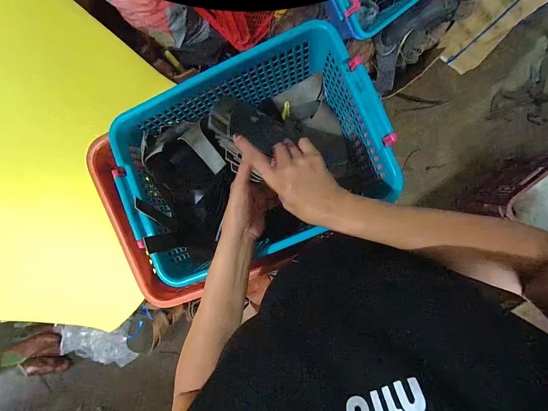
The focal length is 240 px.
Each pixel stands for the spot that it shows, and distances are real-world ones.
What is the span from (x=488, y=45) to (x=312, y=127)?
3.941ft

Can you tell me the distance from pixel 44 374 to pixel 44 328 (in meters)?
0.294

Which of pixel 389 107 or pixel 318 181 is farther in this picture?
pixel 389 107

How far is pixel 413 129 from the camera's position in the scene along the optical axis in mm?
1302

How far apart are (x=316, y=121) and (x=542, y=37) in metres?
1.541

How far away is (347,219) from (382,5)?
852 mm

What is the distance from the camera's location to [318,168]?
0.292m

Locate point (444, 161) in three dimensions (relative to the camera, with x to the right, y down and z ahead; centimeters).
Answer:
(88.3, -22.7, 124.3)

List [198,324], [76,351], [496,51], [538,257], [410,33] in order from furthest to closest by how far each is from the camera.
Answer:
[76,351], [496,51], [410,33], [198,324], [538,257]

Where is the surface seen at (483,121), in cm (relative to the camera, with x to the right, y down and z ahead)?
(109.5, -43.8, 125.2)

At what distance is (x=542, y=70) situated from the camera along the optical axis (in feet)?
3.891

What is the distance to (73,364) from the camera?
1.507 metres

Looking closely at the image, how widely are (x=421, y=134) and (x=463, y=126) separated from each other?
0.674 feet

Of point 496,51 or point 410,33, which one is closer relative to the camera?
point 410,33

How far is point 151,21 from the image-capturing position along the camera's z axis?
1.032m

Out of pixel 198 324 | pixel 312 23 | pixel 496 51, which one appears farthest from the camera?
pixel 496 51

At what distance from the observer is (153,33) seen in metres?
1.072

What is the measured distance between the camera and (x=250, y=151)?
0.306 m

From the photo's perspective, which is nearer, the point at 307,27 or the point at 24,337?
the point at 307,27

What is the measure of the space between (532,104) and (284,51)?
1.541 m

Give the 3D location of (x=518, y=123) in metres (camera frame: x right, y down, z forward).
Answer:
(1.275, -0.429, 1.250)

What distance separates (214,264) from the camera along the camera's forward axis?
0.323 meters

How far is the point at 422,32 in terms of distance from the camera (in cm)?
92.1
